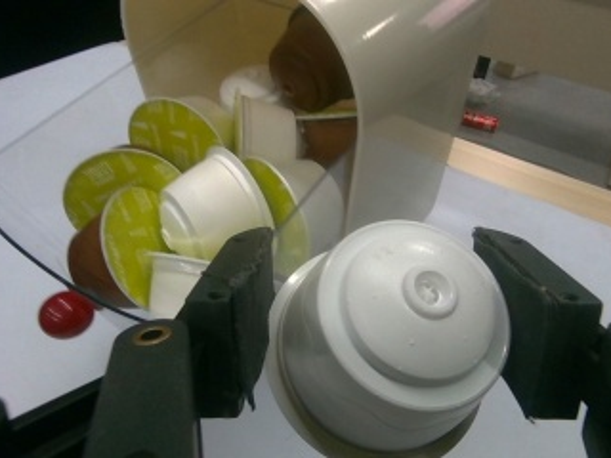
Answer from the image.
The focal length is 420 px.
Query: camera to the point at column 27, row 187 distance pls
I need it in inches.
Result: About 6.9in.
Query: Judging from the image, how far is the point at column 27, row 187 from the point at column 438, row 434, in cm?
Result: About 17.7cm.
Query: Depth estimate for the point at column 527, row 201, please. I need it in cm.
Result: About 37.9cm.
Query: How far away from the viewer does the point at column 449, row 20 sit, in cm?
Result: About 18.8cm.
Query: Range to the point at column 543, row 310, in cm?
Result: About 6.9cm.
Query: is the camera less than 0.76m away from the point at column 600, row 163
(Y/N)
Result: N.
